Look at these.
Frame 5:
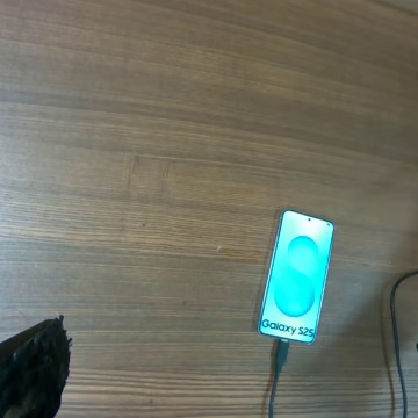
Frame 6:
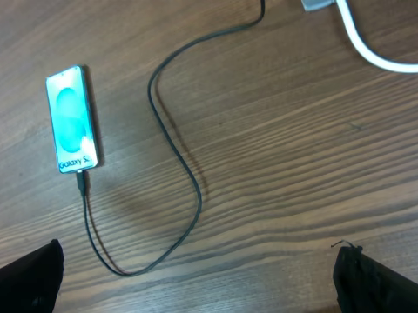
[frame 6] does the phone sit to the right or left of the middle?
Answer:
left
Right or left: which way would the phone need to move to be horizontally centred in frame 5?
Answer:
left
